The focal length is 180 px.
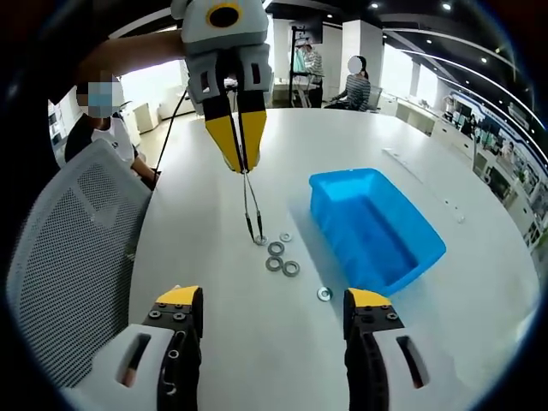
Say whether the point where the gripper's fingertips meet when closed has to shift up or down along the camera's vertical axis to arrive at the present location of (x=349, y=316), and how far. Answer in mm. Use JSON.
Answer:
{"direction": "down", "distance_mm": 18}

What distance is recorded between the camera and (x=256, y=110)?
12.7cm

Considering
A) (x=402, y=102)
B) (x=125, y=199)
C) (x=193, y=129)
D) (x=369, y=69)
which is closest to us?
(x=125, y=199)

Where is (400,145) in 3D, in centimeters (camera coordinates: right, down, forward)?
(41.6, -21.1, 47.5)

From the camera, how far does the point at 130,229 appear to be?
226mm

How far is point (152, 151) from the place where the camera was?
2.16 metres

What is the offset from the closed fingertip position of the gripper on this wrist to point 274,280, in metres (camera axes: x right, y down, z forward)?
(-0.006, 0.013, 0.055)

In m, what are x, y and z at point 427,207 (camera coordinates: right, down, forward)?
(0.297, -0.003, 0.262)

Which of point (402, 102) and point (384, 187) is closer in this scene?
point (384, 187)

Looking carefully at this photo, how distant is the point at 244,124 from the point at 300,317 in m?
0.18

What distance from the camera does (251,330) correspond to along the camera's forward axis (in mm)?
140

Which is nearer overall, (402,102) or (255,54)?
(255,54)

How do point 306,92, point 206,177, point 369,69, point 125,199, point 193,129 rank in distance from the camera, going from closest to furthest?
point 125,199, point 206,177, point 193,129, point 306,92, point 369,69

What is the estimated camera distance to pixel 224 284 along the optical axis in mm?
174

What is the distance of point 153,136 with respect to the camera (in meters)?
2.69

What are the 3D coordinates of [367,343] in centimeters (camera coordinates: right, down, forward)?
(4.9, 7.3, 6.8)

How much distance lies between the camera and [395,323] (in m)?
0.08

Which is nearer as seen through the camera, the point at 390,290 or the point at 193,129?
the point at 390,290

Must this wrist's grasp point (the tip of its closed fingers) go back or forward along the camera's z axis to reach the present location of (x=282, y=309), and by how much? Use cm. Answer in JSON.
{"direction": "forward", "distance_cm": 3.1}

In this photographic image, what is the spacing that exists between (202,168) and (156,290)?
10.08 inches

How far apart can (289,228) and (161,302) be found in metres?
0.17

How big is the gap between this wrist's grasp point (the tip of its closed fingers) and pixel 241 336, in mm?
67

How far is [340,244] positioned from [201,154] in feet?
1.18

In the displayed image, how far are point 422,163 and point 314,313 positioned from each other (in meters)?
0.52

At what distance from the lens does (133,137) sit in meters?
2.29

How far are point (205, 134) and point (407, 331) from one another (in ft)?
1.95

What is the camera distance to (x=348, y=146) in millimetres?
425
